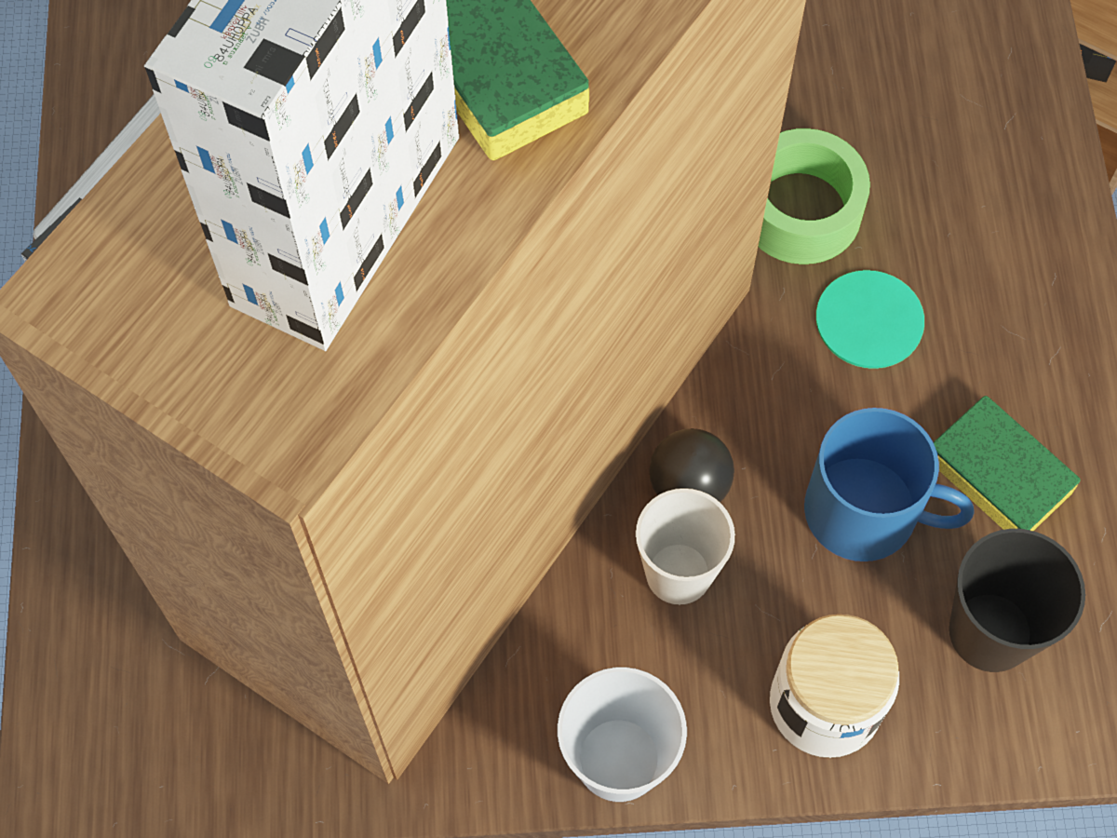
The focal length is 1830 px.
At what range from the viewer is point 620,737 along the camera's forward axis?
1.380 m

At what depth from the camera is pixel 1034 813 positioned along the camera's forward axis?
2.309m

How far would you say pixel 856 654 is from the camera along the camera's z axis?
1.308 meters

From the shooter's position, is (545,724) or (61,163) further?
(61,163)

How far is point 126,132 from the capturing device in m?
1.593

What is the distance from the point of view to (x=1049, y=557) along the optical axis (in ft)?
4.429

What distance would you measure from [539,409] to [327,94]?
409mm

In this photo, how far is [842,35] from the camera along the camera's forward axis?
1.648m

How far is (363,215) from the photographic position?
0.880 metres

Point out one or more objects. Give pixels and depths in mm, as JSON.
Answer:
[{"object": "ball", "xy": [692, 464], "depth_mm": 1405}, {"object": "sponge", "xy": [511, 74], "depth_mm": 948}]

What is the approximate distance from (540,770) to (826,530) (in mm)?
287

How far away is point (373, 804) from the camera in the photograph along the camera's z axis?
1364mm

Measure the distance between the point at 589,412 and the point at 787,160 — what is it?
1.322ft

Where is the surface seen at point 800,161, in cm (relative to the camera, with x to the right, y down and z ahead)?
(20.7, -22.1, 157.2)

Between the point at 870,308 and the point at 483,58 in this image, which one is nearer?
the point at 483,58

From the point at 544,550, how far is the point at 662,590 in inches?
3.77

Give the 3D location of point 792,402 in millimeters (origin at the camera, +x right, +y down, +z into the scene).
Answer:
(192, -13, 1499)

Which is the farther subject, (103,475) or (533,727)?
(533,727)
